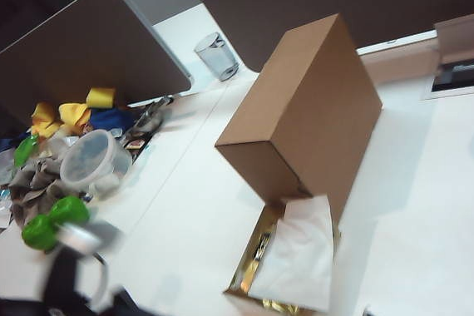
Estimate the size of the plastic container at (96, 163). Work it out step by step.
Real size ≈ 15.5 cm
Opposite edges: (72, 188), (118, 143)
Apparent size = sqrt((118 - 72)^2 + (188 - 143)^2) = 64 px
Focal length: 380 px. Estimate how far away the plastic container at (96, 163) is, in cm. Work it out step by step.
Depth = focal length * real size / apparent size = 380 * 15.5 / 64 = 92.0 cm
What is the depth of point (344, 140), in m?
0.513
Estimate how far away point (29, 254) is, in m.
0.955
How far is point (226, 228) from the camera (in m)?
0.619
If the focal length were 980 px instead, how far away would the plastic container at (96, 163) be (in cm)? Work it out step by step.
Depth = focal length * real size / apparent size = 980 * 15.5 / 64 = 237.3 cm
